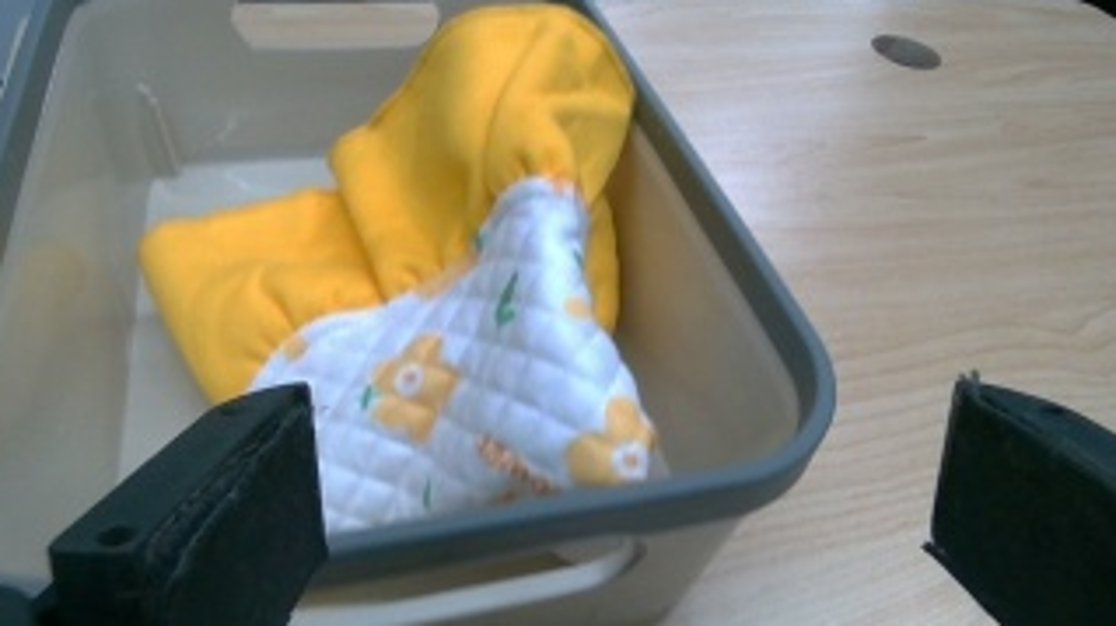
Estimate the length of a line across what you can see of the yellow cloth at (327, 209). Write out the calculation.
Actual span ≈ 15.8 cm
Opposite edges: (144, 244), (618, 154)
Span in the image = sqrt((618 - 144)^2 + (244 - 154)^2) = 482 px
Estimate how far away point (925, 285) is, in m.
0.352
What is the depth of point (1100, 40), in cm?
59.7
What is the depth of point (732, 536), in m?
0.249
